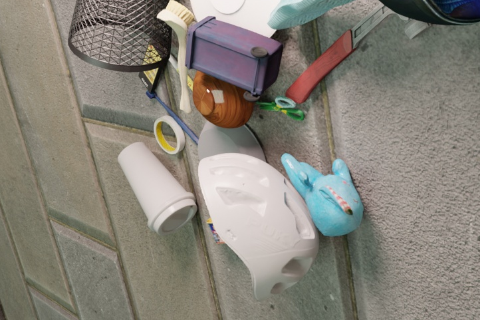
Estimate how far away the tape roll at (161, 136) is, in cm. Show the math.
Opposite edges: (157, 118), (180, 151)
Actual size parallel to the image plane: about 9.6 cm
Size in the image = sqrt((180 - 157)^2 + (151 - 118)^2) = 40 px
Focal length: about 610 px
Depth = focal length * actual size / size in the image = 610 * 9.6 / 40 = 146.4 cm
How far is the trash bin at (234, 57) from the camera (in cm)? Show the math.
Opposite edges: (186, 38), (278, 73)
Actual size parallel to the image plane: about 17.4 cm
Size in the image = sqrt((278 - 186)^2 + (73 - 38)^2) = 98 px
Depth = focal length * actual size / size in the image = 610 * 17.4 / 98 = 108.3 cm
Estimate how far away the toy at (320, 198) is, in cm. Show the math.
Opposite edges: (287, 153), (329, 236)
Actual size parallel to the image plane: about 16.7 cm
Size in the image = sqrt((329 - 287)^2 + (236 - 153)^2) = 93 px
Depth = focal length * actual size / size in the image = 610 * 16.7 / 93 = 109.5 cm
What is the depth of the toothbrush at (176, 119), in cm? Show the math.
Opposite edges: (146, 91), (198, 141)
Actual size parallel to the image plane: about 16.8 cm
Size in the image = sqrt((198 - 146)^2 + (141 - 91)^2) = 72 px
Depth = focal length * actual size / size in the image = 610 * 16.8 / 72 = 142.3 cm
